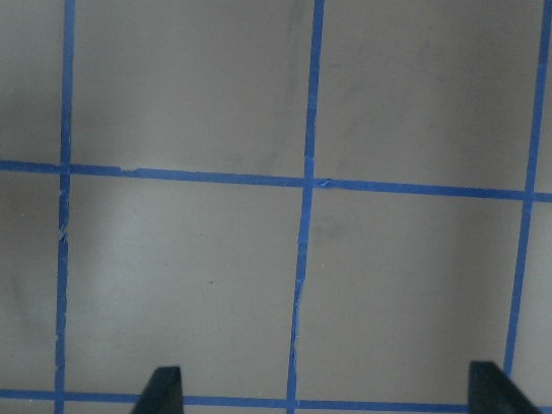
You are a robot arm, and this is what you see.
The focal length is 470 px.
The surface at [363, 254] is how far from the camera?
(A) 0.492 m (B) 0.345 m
(A)
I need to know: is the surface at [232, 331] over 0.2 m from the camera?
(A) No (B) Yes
(B)
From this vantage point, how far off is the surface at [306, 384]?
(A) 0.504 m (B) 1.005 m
(A)
